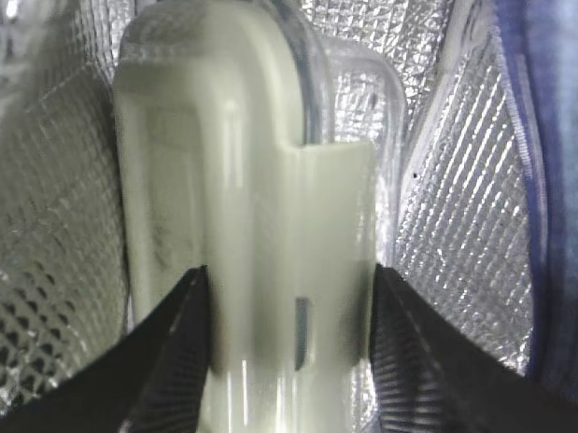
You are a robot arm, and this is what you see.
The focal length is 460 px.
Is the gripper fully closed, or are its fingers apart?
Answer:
Its fingers are apart.
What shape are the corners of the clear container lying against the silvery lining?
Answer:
Rounded.
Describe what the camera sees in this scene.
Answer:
The camera looks down into what appears to be an insulated bag with a shiny, textured silver lining and a blue edge on the right. Inside are pale greenish-white and clear objects with smooth surfaces. Two dark gripper fingers reach in from the bottom, on either side of the pale object.
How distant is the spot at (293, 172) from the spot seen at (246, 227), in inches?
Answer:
I'd say 0.7 inches.
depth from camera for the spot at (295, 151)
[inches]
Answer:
Estimated at 3.8 inches.
